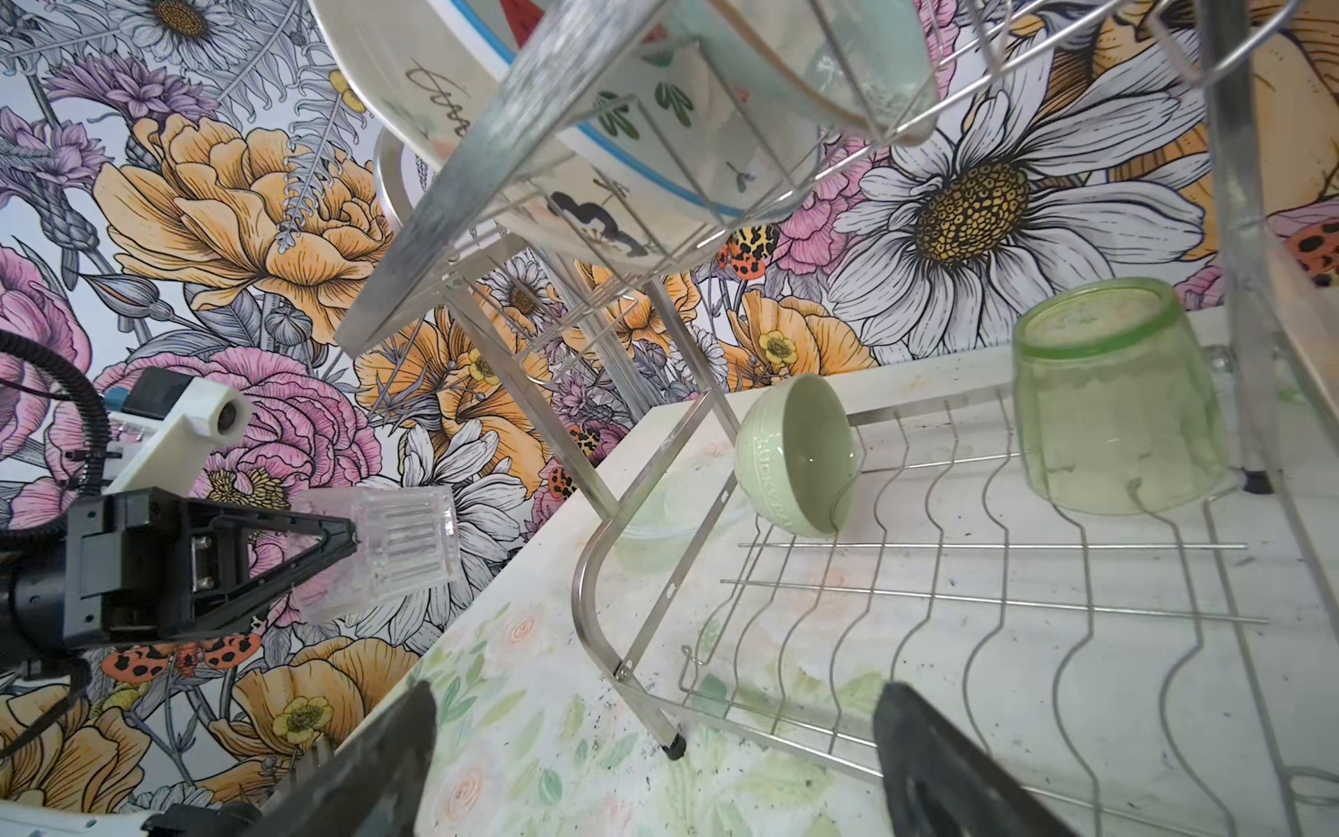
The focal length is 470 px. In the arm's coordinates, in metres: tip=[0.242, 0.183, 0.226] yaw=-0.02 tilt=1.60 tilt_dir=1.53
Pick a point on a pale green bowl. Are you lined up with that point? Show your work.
Pale green bowl: pixel (778, 472)
Where the gripper would land if it went straight down: below the image
Error right in the image ≈ 0.040 m
Error up in the image ≈ 0.208 m
Image right, in the arm's axes = (cos(yaw), sin(yaw)) = (cos(-0.02), sin(-0.02)) = (1.000, -0.020)
Image up, in the arm's axes = (-sin(yaw), cos(yaw)) = (0.020, 1.000)
Move = error right · image right + error up · image up = 0.040 · (1.000, -0.020) + 0.208 · (0.020, 1.000) = (0.044, 0.207) m
Target = tip + move = (0.242, 0.183) + (0.044, 0.207) = (0.286, 0.390) m
Length of the move = √(0.044² + 0.207²) = 0.212 m
Lined up (within 0.02 m)? 0.212 ≥ 0.02, so no
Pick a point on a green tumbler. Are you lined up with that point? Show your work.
Green tumbler: pixel (1118, 416)
Where the gripper would land if it went straight down: below the image
Error right in the image ≈ 0.193 m
Error up in the image ≈ 0.142 m
Image right, in the arm's axes = (cos(yaw), sin(yaw)) = (cos(-0.02), sin(-0.02)) = (1.000, -0.020)
Image up, in the arm's axes = (-sin(yaw), cos(yaw)) = (0.020, 1.000)
Move = error right · image right + error up · image up = 0.193 · (1.000, -0.020) + 0.142 · (0.020, 1.000) = (0.196, 0.138) m
Target = tip + move = (0.242, 0.183) + (0.196, 0.138) = (0.438, 0.321) m
Length of the move = √(0.196² + 0.138²) = 0.240 m
Lined up (within 0.02 m)? 0.240 ≥ 0.02, so no
